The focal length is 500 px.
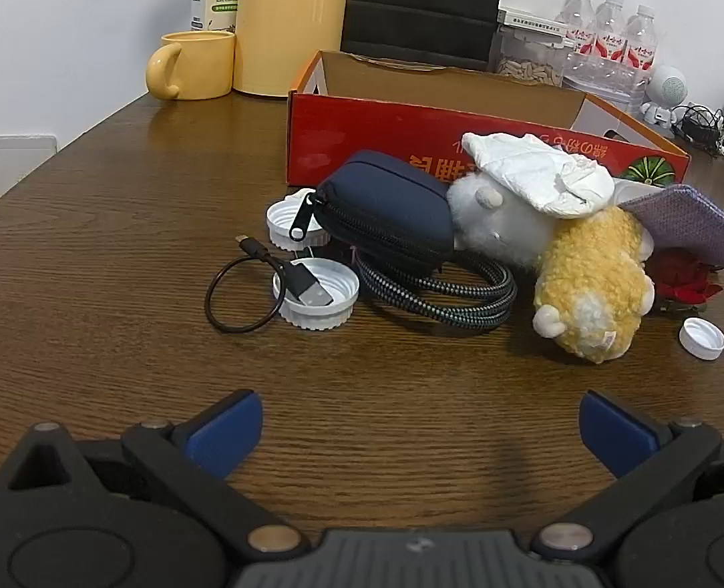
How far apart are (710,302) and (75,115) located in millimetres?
1062

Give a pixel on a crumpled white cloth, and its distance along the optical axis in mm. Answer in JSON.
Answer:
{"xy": [546, 172], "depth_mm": 250}

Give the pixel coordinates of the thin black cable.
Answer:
(245, 285)

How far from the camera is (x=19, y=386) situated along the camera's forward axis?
0.18m

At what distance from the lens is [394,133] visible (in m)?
0.34

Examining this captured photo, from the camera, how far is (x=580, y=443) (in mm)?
185

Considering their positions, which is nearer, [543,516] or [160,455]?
[160,455]

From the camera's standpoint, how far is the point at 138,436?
90mm

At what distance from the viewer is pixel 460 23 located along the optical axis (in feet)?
2.09

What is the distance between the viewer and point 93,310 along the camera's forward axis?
0.23 meters

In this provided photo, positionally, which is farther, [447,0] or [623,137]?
[447,0]

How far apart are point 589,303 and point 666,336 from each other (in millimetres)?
93

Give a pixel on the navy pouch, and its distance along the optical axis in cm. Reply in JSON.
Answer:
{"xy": [385, 209], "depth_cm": 22.7}

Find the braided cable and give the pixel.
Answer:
(445, 292)

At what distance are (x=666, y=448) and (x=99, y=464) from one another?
0.11m

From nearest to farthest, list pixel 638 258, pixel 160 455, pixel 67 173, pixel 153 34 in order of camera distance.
pixel 160 455
pixel 638 258
pixel 67 173
pixel 153 34

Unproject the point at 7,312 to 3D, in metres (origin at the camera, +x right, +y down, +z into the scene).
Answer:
(-0.190, 0.012, 0.216)

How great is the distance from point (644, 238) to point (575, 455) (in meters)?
0.13

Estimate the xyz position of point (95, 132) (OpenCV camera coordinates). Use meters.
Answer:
(-0.280, -0.160, 0.442)

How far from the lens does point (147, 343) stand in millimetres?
213

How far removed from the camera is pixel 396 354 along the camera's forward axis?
0.734ft
